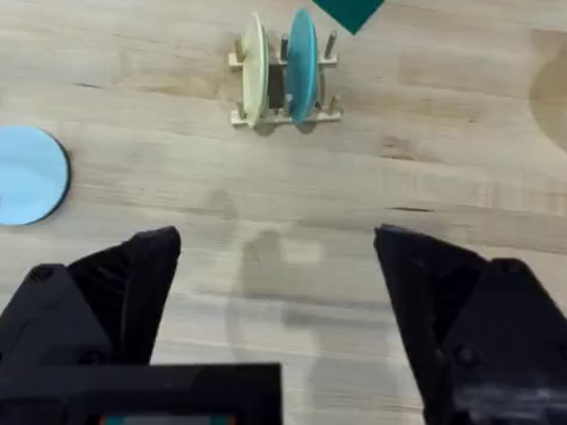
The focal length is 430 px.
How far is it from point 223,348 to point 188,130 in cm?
25.5

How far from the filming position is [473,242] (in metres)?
0.51

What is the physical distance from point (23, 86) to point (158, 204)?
212 mm

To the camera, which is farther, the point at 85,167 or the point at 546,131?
the point at 546,131

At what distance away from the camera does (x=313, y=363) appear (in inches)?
19.42

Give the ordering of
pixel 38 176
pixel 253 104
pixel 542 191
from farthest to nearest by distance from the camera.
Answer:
pixel 542 191 → pixel 38 176 → pixel 253 104

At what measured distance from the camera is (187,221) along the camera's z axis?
49.6cm

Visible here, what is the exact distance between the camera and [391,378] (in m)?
0.50

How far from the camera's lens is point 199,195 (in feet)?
1.64

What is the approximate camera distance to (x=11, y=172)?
1.589ft

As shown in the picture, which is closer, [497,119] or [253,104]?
[253,104]

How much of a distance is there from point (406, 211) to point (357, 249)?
0.242ft

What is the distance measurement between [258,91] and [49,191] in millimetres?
267

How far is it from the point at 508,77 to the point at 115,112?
47.3 cm

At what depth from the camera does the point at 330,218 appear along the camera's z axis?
0.51m

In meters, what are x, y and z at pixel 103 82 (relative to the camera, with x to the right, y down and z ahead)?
(-0.212, -0.154, 0.501)

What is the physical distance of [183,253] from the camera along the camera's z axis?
49.3cm

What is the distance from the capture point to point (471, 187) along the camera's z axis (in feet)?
1.69

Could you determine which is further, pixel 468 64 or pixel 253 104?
pixel 468 64

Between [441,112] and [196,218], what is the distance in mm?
317

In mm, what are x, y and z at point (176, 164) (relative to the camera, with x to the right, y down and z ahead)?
(-125, -56, 500)

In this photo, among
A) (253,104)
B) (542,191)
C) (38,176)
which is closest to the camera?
(253,104)

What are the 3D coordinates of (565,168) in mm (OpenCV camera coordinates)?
(337, -53, 524)
